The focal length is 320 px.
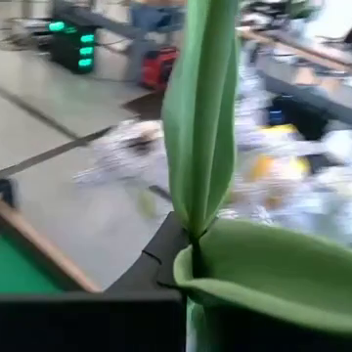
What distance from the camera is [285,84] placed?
9.583ft

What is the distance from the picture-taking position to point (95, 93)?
10.132ft

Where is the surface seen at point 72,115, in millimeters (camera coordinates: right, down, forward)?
(-873, -516, 2634)

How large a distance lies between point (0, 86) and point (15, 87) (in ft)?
0.396

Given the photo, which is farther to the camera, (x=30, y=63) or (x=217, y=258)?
(x=30, y=63)

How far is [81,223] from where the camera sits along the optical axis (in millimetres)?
1719

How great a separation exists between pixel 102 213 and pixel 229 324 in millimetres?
1808

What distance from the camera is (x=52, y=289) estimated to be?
16.76 inches

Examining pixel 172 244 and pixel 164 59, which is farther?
pixel 164 59

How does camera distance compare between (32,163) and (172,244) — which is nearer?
(172,244)

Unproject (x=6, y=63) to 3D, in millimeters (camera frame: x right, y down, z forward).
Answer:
(-1753, -1167, 3160)

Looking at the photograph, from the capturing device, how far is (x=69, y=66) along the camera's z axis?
3.465 metres

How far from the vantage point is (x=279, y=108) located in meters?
2.738

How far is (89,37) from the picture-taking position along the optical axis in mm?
3289

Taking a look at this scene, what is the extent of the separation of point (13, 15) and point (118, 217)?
3.925 meters

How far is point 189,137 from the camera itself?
9.1 centimetres

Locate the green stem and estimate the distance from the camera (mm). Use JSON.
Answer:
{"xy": [202, 117], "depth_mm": 89}

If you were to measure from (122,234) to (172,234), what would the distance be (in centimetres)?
169.6
